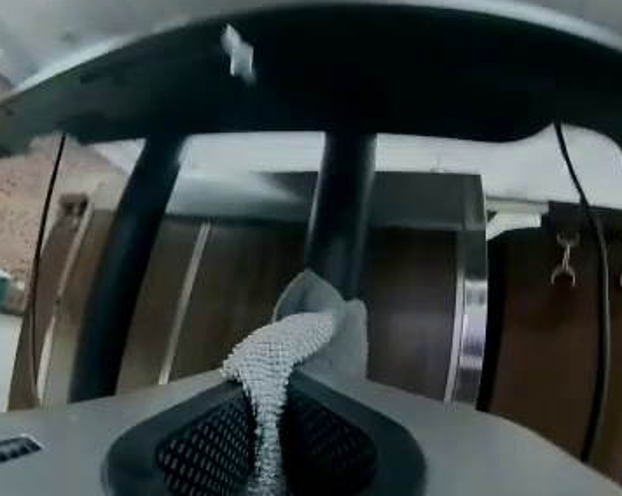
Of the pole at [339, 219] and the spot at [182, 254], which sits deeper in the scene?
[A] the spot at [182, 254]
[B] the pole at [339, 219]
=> A
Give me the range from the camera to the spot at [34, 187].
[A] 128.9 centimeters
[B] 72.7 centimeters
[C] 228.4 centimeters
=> C
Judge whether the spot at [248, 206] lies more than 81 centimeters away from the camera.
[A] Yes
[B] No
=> B
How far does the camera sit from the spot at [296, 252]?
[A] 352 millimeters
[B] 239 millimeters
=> A
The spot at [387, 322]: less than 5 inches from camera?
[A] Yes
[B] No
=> B
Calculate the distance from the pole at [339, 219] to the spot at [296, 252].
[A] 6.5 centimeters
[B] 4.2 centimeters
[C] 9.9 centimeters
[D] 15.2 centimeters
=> D
